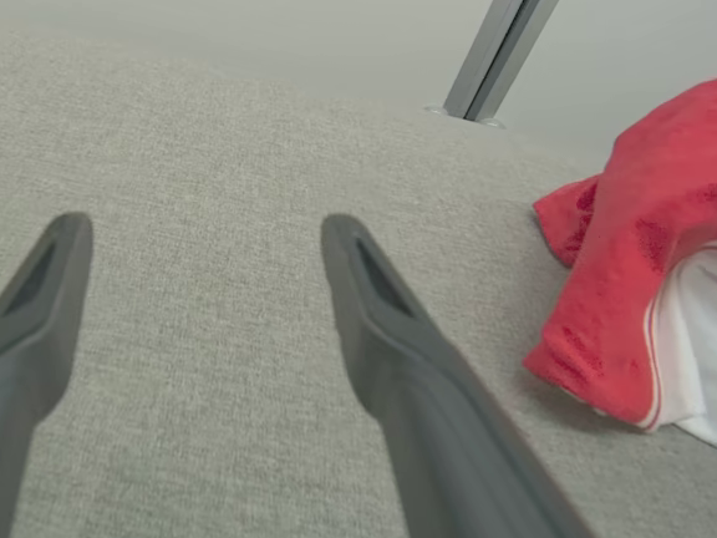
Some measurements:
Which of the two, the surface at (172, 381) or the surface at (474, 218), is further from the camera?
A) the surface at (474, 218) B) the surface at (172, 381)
A) the surface at (474, 218)

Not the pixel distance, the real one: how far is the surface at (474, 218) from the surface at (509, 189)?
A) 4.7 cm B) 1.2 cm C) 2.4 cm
A) 4.7 cm

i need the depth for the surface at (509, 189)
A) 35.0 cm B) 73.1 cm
A) 35.0 cm

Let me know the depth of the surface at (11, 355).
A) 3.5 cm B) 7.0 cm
B) 7.0 cm

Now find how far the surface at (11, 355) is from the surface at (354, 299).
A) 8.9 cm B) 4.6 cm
B) 4.6 cm

